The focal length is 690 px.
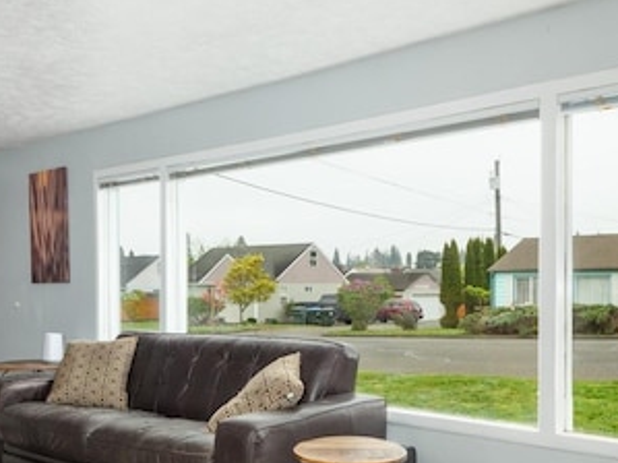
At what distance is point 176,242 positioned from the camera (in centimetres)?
491

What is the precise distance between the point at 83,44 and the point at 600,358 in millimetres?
2902

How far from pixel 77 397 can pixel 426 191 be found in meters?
2.32

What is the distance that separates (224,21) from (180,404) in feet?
6.55

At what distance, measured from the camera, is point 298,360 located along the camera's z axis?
3374mm

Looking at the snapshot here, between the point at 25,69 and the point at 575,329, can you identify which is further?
the point at 25,69

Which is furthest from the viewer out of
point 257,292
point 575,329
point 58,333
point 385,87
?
point 58,333

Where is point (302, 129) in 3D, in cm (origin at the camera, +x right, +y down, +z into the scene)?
(-4, -57, 408)

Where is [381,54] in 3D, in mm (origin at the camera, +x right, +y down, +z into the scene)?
(375, -899, 3767)

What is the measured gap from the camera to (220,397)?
365cm

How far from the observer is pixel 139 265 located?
522cm

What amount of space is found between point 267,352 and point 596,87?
6.51 feet

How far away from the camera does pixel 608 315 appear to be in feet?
9.99

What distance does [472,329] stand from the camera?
349 centimetres

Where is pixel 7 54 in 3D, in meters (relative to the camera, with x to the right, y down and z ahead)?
(-1.57, -0.90, 3.76)

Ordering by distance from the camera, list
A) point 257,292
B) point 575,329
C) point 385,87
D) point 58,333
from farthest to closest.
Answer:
point 58,333 > point 257,292 > point 385,87 > point 575,329

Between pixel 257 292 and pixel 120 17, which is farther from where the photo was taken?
pixel 257 292

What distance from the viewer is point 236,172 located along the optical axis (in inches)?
181

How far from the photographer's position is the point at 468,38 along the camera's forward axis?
11.3 feet

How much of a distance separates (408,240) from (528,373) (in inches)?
39.0

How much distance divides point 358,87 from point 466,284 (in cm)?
120

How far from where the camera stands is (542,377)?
3041mm
